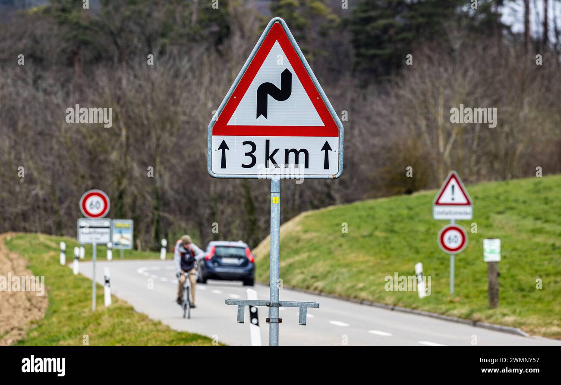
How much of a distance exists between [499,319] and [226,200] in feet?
158

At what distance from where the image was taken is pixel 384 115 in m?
63.1

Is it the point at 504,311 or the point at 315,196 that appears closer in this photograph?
the point at 504,311

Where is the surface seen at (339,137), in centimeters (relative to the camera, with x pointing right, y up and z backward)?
(30, 28, -475)

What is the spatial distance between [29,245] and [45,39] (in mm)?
21315

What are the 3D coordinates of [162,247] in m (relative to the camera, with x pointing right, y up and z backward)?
(-7.07, -3.29, -55.66)

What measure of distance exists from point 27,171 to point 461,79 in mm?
29283

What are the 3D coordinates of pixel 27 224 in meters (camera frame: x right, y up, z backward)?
(-17.89, -2.29, -65.56)

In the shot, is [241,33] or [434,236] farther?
[241,33]

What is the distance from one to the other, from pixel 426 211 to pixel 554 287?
16.2 m

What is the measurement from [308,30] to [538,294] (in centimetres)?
5192

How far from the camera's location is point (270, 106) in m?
4.74

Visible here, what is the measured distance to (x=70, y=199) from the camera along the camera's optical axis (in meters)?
64.7

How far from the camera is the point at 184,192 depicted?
6812 centimetres

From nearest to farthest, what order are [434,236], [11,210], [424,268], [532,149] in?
1. [424,268]
2. [434,236]
3. [532,149]
4. [11,210]

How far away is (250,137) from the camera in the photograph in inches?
186

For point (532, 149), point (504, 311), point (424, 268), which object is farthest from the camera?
point (532, 149)

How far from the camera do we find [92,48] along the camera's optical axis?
68.2 m

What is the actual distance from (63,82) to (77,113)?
5.41 metres

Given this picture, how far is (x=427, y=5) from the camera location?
6525cm

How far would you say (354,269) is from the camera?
30.1 meters

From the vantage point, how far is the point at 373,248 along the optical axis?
1307 inches

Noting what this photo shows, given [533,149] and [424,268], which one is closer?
[424,268]
